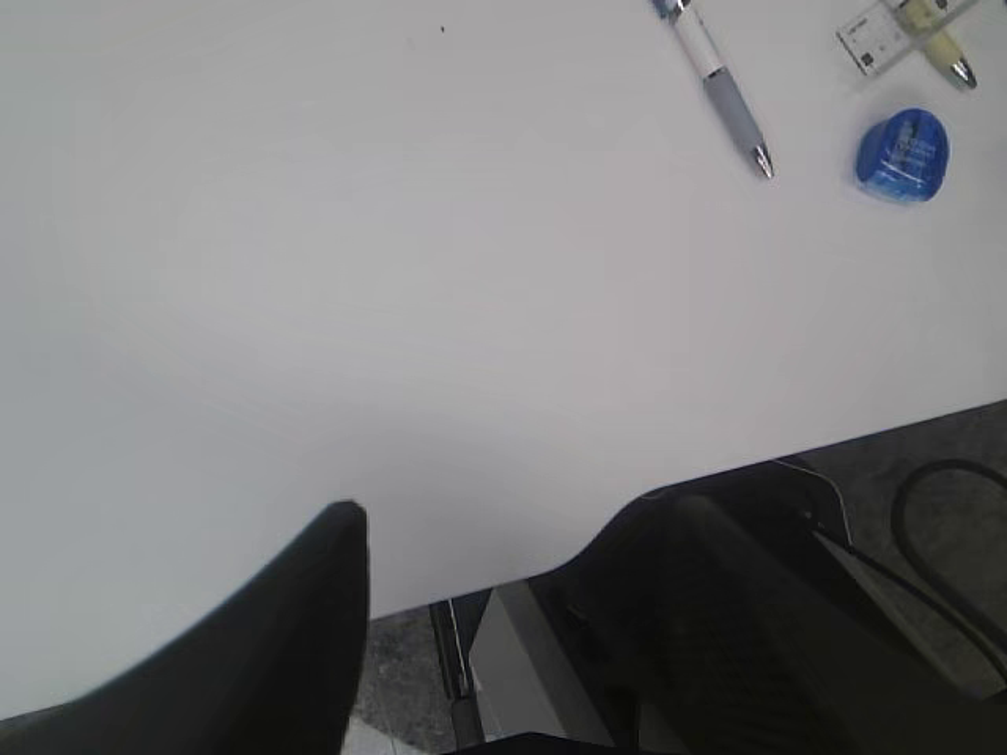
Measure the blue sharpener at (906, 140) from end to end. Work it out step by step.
Real size: about 4.2 cm
Edges: (892, 198), (914, 108)
Size in pixels = sqrt((914 - 892)^2 + (198 - 108)^2) = 93 px
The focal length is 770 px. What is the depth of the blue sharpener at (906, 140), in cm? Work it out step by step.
Depth = focal length * real size / size in pixels = 770 * 4.2 / 93 = 34.8 cm
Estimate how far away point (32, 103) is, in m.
0.328
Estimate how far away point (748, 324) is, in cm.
36.8
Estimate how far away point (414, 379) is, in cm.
34.5
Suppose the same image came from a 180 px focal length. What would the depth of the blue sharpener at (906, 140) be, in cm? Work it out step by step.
Depth = focal length * real size / size in pixels = 180 * 4.2 / 93 = 8.1 cm
